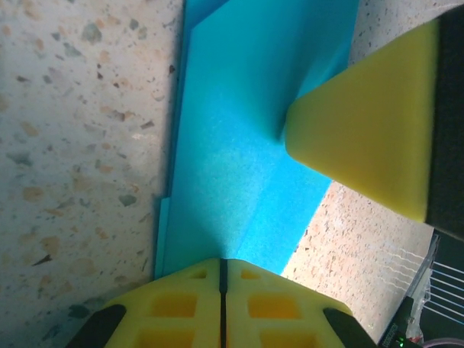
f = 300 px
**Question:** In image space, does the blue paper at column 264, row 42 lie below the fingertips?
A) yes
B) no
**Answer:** B

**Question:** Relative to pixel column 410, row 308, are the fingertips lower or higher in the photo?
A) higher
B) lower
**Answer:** A

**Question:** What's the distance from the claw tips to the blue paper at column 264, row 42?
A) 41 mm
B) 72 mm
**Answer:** B

